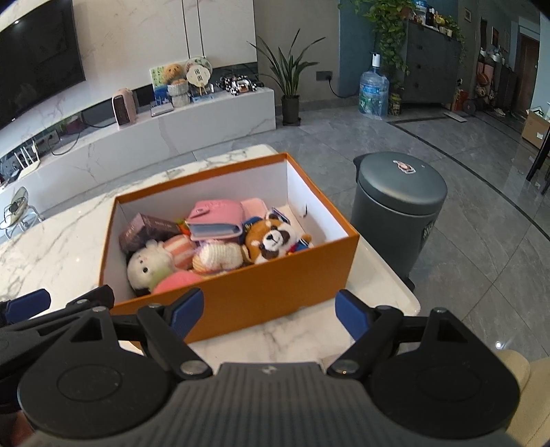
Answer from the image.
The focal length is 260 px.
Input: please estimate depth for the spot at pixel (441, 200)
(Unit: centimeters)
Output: 52.0 centimeters.
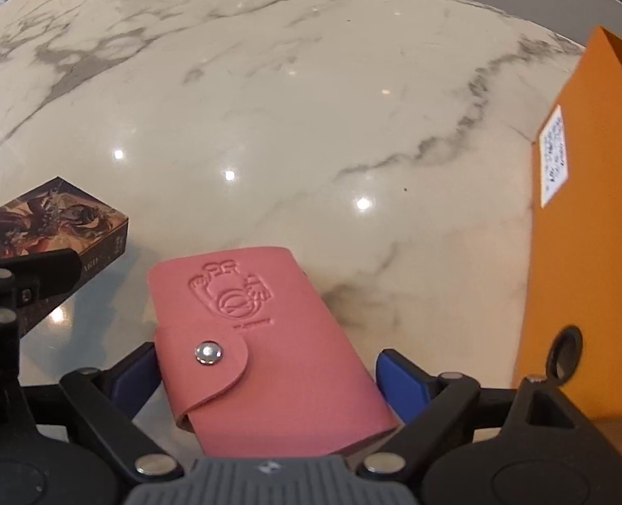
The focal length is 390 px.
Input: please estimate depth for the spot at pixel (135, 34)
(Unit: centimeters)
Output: 31.5 centimeters.
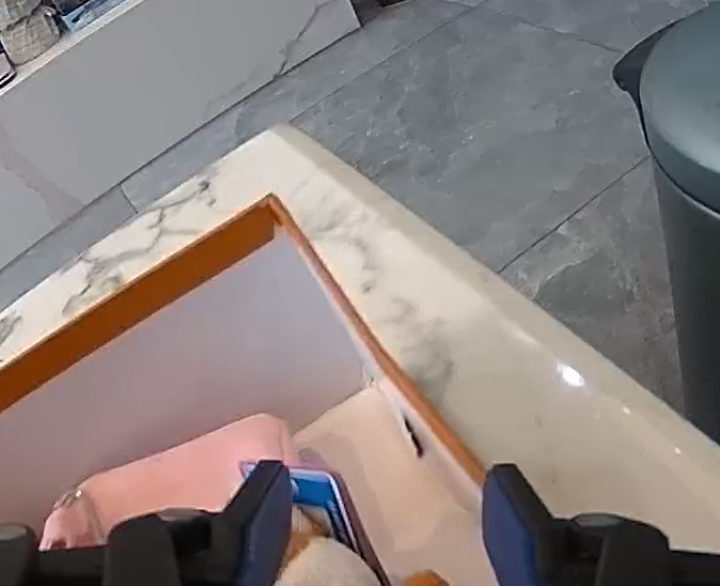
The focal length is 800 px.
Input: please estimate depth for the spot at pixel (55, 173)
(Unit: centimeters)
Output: 148.8 centimeters.
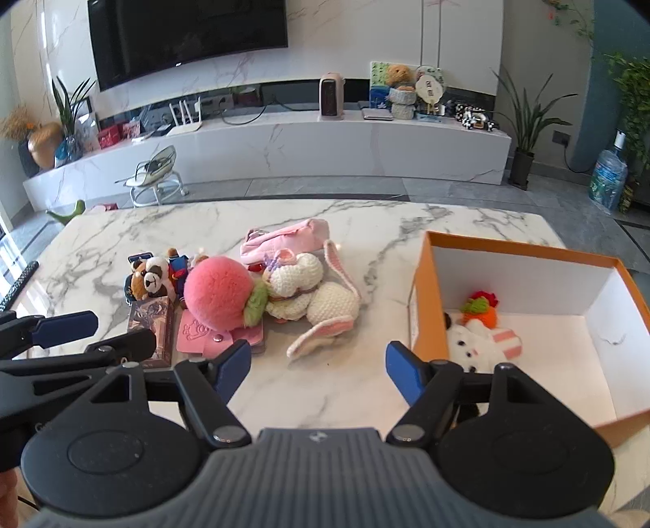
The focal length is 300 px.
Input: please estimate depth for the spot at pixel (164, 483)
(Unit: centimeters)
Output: 3.7 centimeters.
